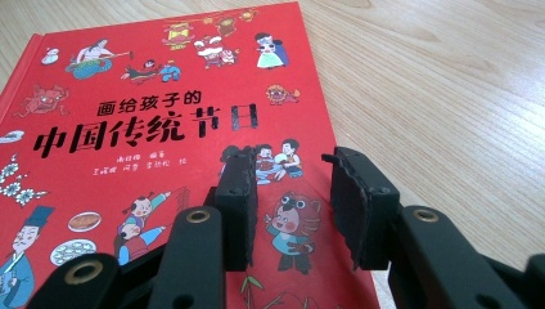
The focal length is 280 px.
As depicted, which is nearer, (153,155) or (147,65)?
(153,155)

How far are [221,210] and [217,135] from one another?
6.5 cm

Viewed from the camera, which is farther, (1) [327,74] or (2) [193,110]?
(1) [327,74]

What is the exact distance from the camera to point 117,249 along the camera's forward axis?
0.349 ft

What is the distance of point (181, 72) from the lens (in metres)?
0.155

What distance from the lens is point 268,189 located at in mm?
115

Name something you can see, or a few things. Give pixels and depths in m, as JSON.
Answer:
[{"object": "cover", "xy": [129, 129], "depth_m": 0.136}]

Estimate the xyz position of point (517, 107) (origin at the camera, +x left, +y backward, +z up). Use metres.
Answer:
(-0.126, -0.141, 0.024)

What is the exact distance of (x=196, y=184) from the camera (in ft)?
0.390

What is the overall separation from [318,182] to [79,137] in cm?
11.7

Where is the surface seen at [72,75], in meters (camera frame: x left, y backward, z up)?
(0.115, -0.160, 0.046)

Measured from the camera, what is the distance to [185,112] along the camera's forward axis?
0.458 feet

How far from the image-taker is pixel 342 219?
93mm

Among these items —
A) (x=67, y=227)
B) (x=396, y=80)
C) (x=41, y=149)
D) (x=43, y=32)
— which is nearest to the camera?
(x=67, y=227)

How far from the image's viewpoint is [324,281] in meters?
0.097

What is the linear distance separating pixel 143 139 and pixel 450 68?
0.170 m

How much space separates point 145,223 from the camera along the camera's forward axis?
11.1 cm

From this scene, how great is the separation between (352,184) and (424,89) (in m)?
0.105
